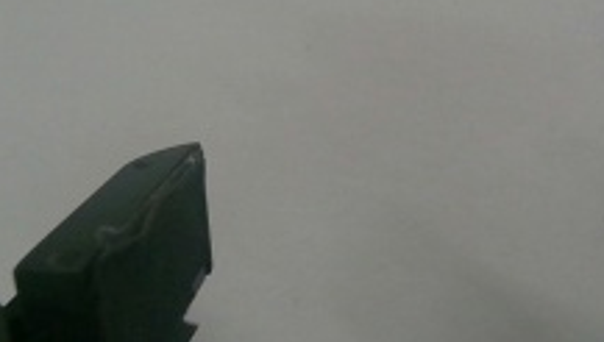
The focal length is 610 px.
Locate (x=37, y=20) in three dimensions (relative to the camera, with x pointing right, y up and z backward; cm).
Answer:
(-7.8, 4.5, -18.9)

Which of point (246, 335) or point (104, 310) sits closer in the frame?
point (104, 310)

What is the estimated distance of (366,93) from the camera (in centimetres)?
16.4

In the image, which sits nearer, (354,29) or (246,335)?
(246,335)

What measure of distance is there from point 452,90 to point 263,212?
0.199ft

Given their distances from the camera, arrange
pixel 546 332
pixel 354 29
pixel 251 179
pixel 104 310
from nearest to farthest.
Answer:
pixel 104 310 < pixel 546 332 < pixel 251 179 < pixel 354 29

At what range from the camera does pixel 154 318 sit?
8.1cm

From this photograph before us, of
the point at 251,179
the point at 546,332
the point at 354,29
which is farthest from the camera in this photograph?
the point at 354,29

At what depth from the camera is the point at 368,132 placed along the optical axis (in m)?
0.158

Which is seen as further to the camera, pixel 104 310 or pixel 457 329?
pixel 457 329

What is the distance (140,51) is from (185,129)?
31 mm

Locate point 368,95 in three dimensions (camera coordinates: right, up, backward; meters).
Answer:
(0.018, 0.021, -0.163)

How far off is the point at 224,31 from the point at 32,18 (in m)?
0.058

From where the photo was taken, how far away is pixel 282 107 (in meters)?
0.165

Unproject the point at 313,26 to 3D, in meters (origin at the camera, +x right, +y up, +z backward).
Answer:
(0.004, 0.043, -0.177)

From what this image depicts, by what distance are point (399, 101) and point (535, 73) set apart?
40 mm

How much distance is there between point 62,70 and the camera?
0.178 meters

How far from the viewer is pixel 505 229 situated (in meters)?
0.141

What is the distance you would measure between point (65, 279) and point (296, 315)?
0.076m

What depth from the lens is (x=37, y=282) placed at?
0.069 metres

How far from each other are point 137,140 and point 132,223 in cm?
9.2

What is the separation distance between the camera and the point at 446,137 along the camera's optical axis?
15.4 cm

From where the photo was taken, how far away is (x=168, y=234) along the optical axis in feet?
0.279
